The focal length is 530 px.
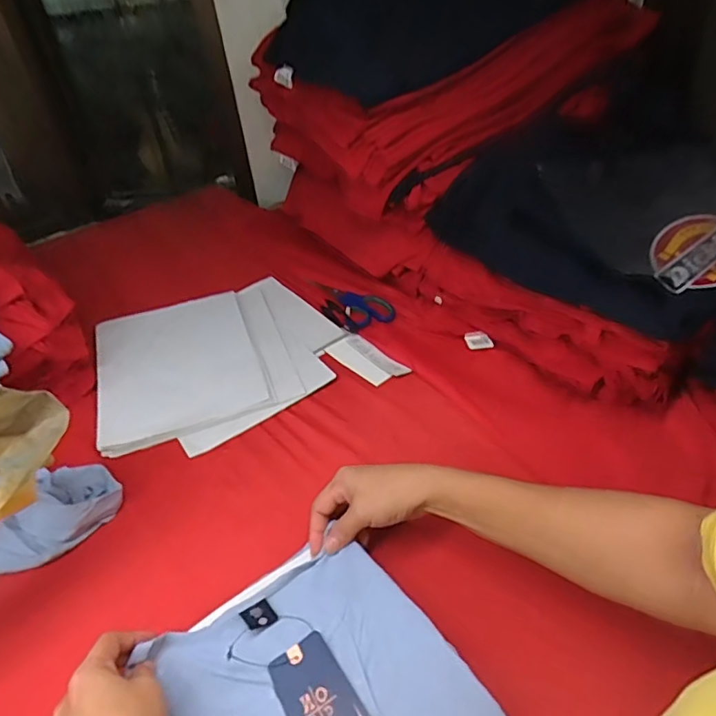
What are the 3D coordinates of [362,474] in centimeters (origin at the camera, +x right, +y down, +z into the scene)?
(0.4, 10.6, 48.2)

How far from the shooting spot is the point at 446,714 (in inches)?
14.63

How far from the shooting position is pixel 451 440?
0.612m

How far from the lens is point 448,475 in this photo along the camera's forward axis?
45.4cm

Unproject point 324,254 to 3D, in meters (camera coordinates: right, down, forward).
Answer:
(-0.057, -0.176, 0.901)

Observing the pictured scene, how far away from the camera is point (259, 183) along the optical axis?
118.4cm

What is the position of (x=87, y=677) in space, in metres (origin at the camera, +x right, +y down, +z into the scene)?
(-0.184, 0.216, 0.361)

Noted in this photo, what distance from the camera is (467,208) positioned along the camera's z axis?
0.782 meters

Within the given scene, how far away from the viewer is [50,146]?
3.981ft

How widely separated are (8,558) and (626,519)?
555 mm

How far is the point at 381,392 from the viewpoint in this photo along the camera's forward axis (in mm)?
660

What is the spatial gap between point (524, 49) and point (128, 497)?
0.750 metres

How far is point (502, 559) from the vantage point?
1.605ft

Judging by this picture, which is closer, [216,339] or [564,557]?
[564,557]

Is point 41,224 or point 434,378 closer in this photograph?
point 434,378

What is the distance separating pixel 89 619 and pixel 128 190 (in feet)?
3.585

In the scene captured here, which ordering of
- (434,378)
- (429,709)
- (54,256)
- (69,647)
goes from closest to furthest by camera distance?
1. (429,709)
2. (69,647)
3. (434,378)
4. (54,256)

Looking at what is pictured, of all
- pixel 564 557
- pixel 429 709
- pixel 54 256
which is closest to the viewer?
pixel 429 709

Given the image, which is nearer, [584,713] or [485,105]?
[584,713]

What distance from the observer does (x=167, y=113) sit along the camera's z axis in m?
1.312

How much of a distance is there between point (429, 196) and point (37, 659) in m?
0.698

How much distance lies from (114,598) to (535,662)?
0.386 metres

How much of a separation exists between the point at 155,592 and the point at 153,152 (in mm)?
1251
